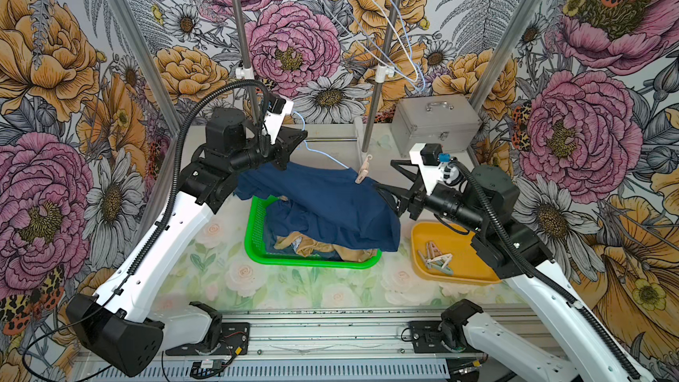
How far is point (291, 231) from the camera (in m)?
0.82
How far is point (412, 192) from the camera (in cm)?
54.7
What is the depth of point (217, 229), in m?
0.95
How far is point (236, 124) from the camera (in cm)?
50.0
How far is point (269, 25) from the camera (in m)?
0.95
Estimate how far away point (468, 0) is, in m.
0.90
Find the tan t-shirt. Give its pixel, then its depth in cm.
(303, 247), 80.4 cm
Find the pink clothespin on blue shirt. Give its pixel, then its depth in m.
(433, 250), 0.887 m
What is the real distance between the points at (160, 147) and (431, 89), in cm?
106.4
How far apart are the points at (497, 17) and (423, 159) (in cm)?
71.4
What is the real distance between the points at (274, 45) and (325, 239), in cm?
64.2
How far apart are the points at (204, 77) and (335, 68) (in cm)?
47.5
